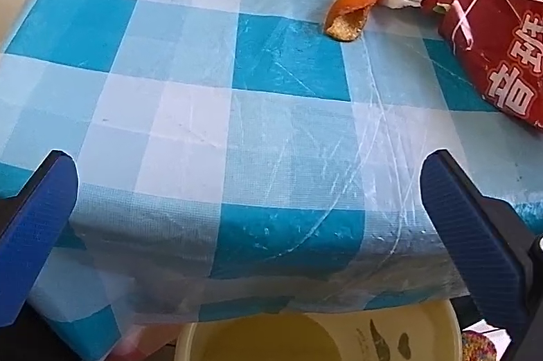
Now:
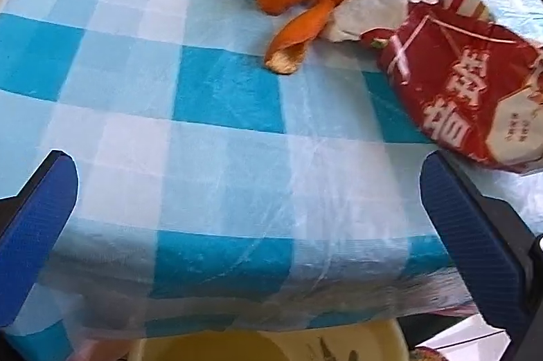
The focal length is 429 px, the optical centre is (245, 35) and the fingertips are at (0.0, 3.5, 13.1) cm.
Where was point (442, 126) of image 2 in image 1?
[507, 93]
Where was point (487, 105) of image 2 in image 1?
out of view
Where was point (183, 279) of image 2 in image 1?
[247, 256]
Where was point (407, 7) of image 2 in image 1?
out of view
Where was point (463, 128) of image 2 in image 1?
[528, 95]
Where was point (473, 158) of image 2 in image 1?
[538, 126]
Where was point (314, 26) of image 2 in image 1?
out of view
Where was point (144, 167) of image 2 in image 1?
[204, 138]
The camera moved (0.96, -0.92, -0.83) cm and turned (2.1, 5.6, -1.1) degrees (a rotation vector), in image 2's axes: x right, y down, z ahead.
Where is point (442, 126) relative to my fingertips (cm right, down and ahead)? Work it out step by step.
In image 1: (507, 93)
Lens distortion: significant, but it mostly cancels in the depth
Without the rotation = (507, 93) rotated by (-2.1, -5.6, 1.1) degrees = (453, 110)
Disparity in y = 110 - 126 = -16 px
Pixels from centre = 110 - 35 = 75 px
Depth = (focal length * move down - pixels from centre * move ahead) / disparity = (429 * (-0.92) - 75 * (-0.83)) / (-16) = (-394.68 - (-62.25)) / (-16) = -332.43 / (-16) = 20.8 cm
Right of the camera ≈ 10.6 cm
Down from the camera ≈ 4.9 cm
From the fingertips = (right, down, depth) - fingertips = (10.6, 4.9, 20.8) - (0.0, 3.5, 13.1) = (10.6, 1.4, 7.7) cm
Is that point where the fingertips would close? no
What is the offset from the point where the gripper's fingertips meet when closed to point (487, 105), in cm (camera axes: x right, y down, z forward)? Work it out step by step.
In image 1: out of view, so can't triangulate
Depth ≈ 19.2 cm
Right of the camera ≈ 12.4 cm
Down from the camera ≈ 3.6 cm
From the fingertips = (right, down, depth) - fingertips = (12.4, 3.6, 19.2) - (0.0, 3.5, 13.1) = (12.4, 0.1, 6.1) cm
Is that point where the fingertips would close? no
